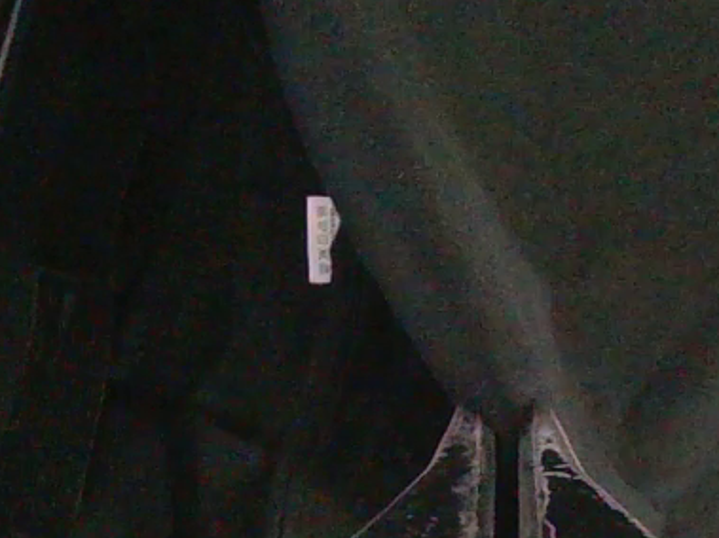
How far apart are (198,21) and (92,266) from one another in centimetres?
8.9

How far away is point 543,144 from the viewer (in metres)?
0.236

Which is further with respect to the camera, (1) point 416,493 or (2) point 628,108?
(2) point 628,108

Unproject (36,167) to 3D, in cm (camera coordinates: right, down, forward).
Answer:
(-7.0, -2.2, 20.1)

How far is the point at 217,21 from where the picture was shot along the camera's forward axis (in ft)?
0.959

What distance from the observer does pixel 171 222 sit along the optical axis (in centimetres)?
28.1

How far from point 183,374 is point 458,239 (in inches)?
4.98

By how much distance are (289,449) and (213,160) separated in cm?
10.0

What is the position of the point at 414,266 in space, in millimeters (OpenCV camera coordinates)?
(12, 0, 177)

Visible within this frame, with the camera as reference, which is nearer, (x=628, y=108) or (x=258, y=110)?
(x=628, y=108)

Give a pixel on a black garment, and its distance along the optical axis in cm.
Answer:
(589, 150), 24.2 cm

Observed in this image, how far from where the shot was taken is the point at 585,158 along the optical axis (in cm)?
24.1

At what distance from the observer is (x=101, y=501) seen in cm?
25.4

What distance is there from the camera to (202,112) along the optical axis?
0.953 ft

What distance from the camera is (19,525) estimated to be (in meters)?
0.230

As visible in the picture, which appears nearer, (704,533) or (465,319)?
(465,319)

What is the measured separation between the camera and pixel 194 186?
0.938 feet

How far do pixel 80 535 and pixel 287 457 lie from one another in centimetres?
6.3
